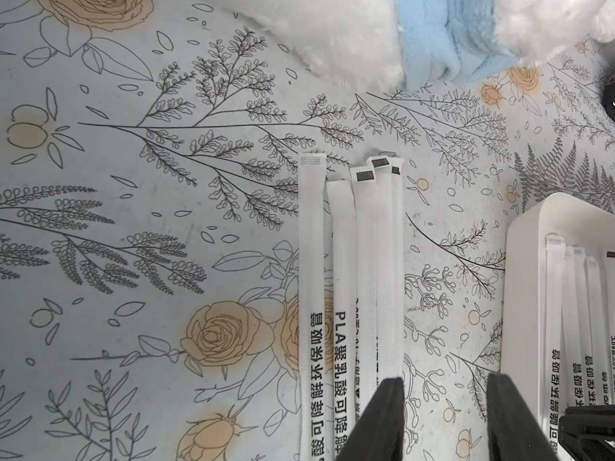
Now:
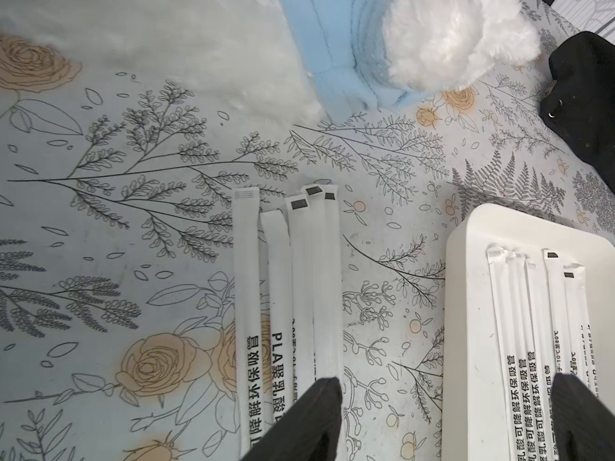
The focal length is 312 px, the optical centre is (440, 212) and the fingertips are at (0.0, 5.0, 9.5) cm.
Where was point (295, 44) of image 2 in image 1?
out of view
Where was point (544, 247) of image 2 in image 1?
[605, 246]
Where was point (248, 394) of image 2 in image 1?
[310, 374]
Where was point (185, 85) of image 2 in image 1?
[271, 31]
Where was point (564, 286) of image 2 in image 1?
out of view
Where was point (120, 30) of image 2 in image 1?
out of view
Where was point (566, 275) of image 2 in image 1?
out of view
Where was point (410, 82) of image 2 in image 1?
[515, 43]
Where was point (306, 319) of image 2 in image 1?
[369, 300]
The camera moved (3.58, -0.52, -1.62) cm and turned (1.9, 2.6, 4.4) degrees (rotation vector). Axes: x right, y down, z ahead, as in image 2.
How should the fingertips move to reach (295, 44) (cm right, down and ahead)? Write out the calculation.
Match in image 1: out of view, so can't triangulate
Estimated depth ≈ 14.8 cm
Right of the camera ≈ -6.9 cm
Down from the camera ≈ -7.5 cm
From the fingertips = (right, down, depth) - fingertips = (-6.9, -7.5, 14.8) - (0.0, 5.0, 9.5) = (-6.9, -12.5, 5.3) cm
Would the fingertips close on that exact spot? no
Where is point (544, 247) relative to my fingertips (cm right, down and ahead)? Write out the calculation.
Match in image 1: (605, 246)
Lens distortion: small
Corrected for the turn = (605, 246) rotated by (-1.9, -2.6, -4.4) degrees = (590, 244)
Parallax in x = 590 - 544 = 46 px
Pixels from centre = 590 - 440 = 150 px
Depth = (focal length × move right - pixels from centre × move ahead) / parallax = (312 × 3.58 - 150 × (-1.62)) / 46 = (1116.96 - (-243)) / 46 = 1359.96 / 46 = 29.6 cm
Right of the camera ≈ 9.9 cm
Down from the camera ≈ 3.1 cm
From the fingertips = (right, down, depth) - fingertips = (9.9, 3.1, 29.6) - (0.0, 5.0, 9.5) = (9.9, -1.9, 20.1) cm
Would the fingertips close on that exact spot? no
